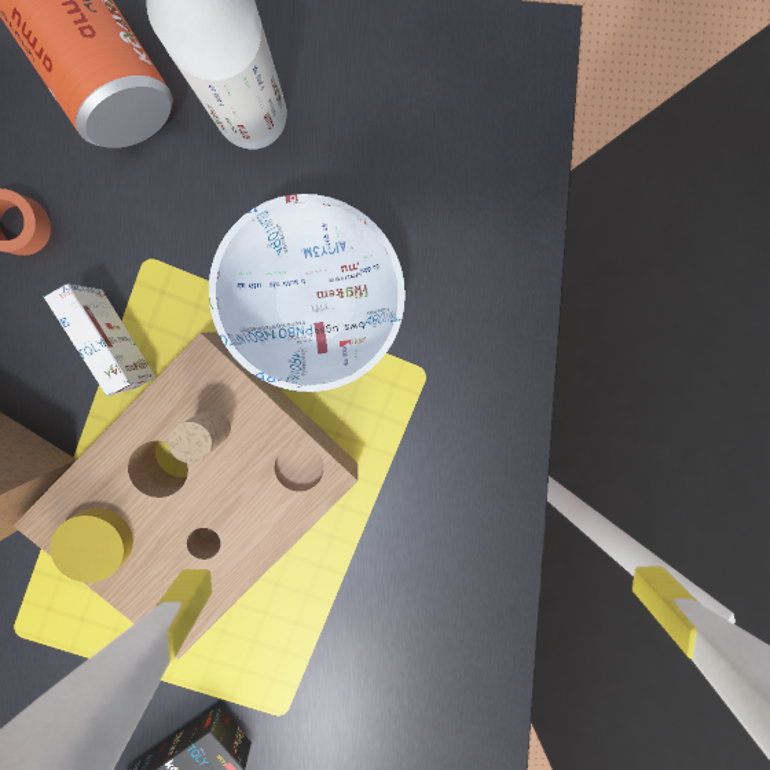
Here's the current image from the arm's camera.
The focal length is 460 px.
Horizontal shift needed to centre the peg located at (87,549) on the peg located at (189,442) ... 130 mm
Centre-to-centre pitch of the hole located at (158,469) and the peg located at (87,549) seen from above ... 76 mm
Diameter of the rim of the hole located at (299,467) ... 40 mm
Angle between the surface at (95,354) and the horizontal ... 0 deg
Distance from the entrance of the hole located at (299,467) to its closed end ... 10 mm
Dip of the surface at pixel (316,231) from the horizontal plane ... 56 deg
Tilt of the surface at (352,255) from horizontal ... 49 deg
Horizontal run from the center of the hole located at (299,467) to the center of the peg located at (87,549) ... 171 mm
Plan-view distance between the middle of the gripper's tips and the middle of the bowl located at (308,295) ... 103 mm
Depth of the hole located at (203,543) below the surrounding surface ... 30 mm
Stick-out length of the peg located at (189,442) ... 50 mm
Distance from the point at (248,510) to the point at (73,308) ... 205 mm
